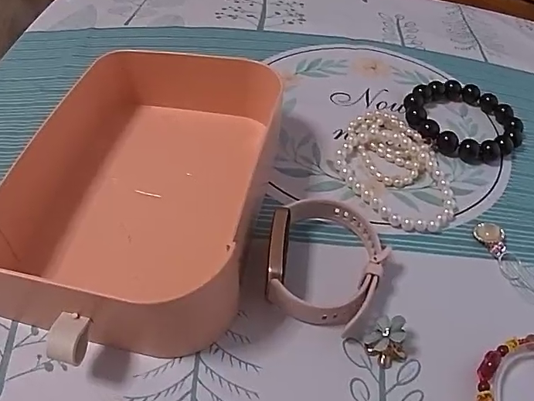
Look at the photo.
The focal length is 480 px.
Does the pink watch have a width smaller than 0.92 in?
(a) No
(b) Yes

a

What should the robot do to move the pink watch at (297, 308) to where the pink box at (120, 217) is? Give the distances along the camera's left/right, up/down and forward/back.
(a) left 4.0 in, down 1.8 in, forward 1.1 in
(b) right 4.0 in, up 1.8 in, forward 1.1 in
(c) left 4.0 in, up 1.8 in, forward 1.1 in
(d) right 4.0 in, down 1.8 in, forward 1.1 in

c

